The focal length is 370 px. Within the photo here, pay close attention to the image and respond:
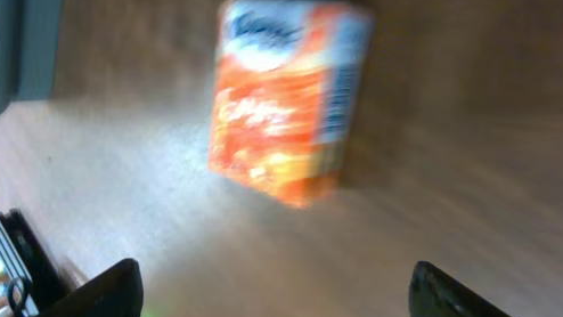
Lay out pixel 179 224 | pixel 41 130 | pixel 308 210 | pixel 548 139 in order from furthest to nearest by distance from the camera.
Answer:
pixel 41 130 → pixel 179 224 → pixel 308 210 → pixel 548 139

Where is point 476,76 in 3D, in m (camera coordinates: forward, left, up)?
(0.120, -0.063, 0.026)

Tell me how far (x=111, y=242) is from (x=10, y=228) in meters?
0.228

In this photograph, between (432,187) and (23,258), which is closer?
(432,187)

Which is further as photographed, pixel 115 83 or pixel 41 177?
pixel 41 177

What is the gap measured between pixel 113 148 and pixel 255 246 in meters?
0.142

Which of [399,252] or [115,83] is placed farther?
[115,83]

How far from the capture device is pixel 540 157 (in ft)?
0.373

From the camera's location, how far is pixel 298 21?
0.412 feet

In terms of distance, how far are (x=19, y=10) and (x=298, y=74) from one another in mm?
249

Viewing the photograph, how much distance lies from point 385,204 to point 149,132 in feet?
0.518

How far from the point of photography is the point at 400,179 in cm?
14.1

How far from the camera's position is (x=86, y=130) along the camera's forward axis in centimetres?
28.9

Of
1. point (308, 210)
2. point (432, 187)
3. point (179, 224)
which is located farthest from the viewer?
point (179, 224)

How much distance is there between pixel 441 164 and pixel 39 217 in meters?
0.410

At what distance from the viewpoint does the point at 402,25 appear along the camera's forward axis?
0.130 metres

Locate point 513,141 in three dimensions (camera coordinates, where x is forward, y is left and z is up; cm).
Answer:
(11.7, -7.3, 0.5)

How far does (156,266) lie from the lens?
258 millimetres

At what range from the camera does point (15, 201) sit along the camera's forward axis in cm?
43.0

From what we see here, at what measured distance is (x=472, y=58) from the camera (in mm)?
119

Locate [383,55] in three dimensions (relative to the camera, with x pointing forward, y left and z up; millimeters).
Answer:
(136, -38, 38)

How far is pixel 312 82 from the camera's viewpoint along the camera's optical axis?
128mm

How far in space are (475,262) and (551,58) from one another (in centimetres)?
7.0
